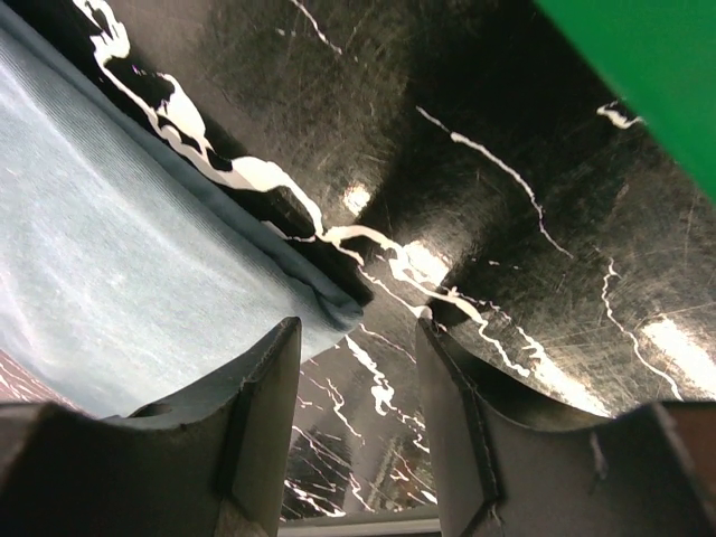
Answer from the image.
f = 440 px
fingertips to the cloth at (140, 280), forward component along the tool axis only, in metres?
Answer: ~0.043 m
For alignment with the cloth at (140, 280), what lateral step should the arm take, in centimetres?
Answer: Left by 9.8 cm
